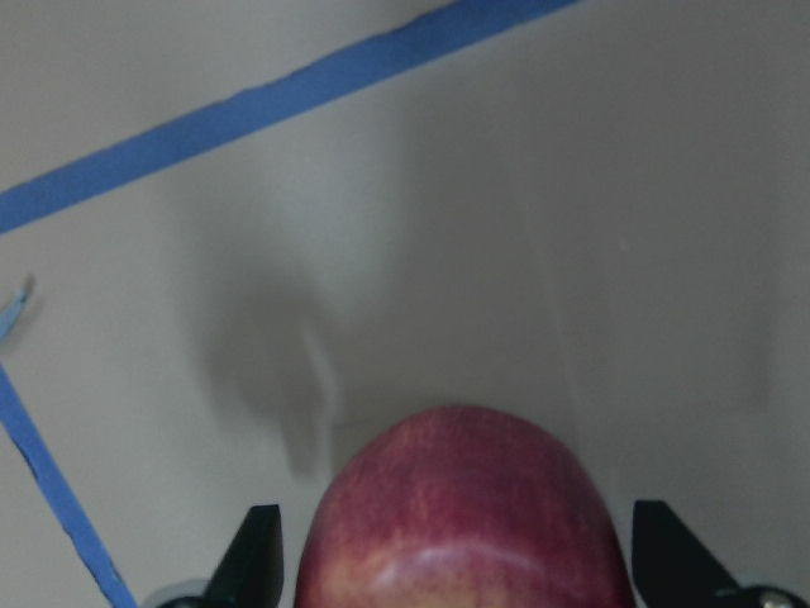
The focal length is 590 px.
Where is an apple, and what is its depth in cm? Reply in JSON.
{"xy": [465, 509], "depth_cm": 10.9}
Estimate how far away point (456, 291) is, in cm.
14.7
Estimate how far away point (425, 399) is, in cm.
15.5
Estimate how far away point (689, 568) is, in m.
0.115
